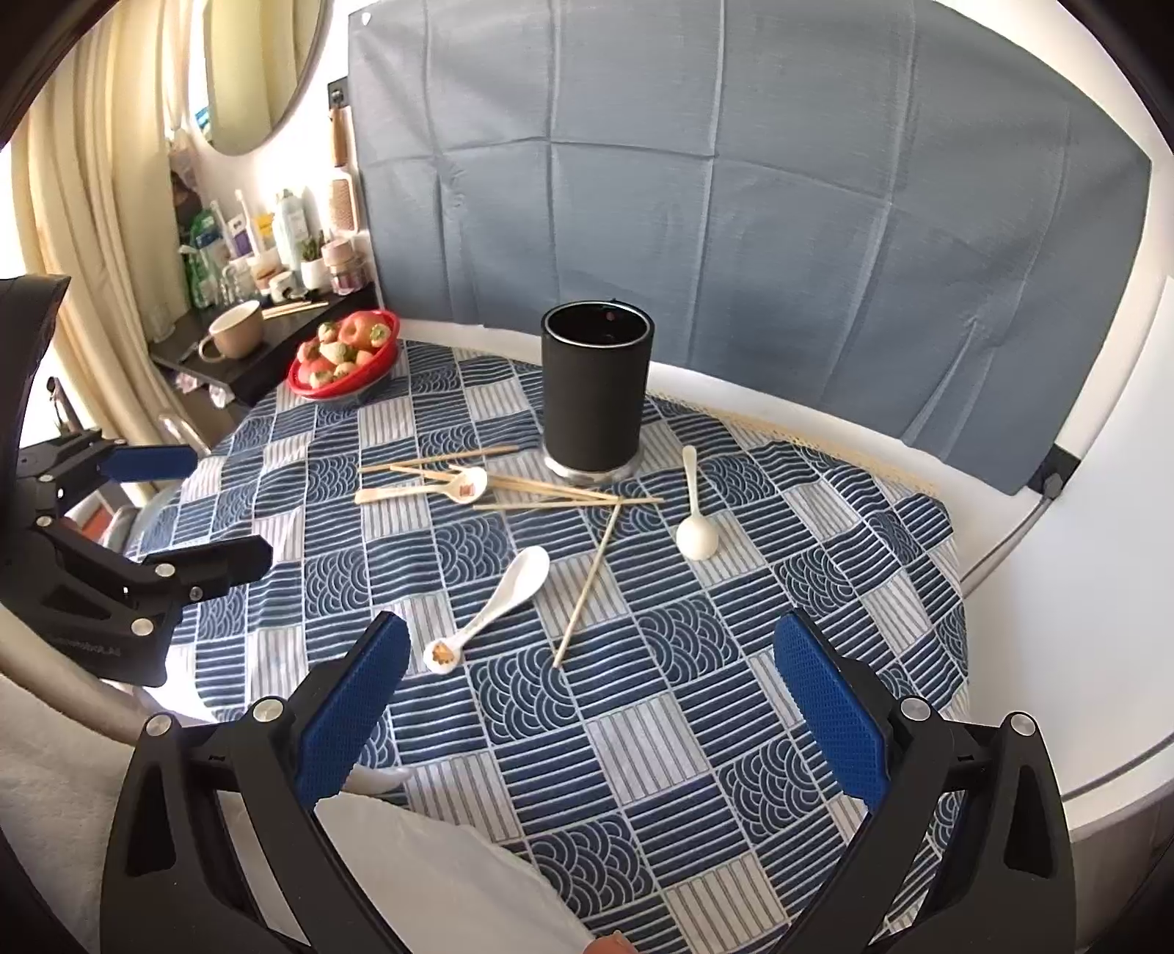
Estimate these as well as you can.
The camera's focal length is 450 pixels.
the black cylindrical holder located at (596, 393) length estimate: 0.190 metres
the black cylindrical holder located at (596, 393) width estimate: 0.099 metres
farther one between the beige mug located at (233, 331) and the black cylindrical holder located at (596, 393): the beige mug
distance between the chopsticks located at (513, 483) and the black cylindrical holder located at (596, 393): 0.139 metres
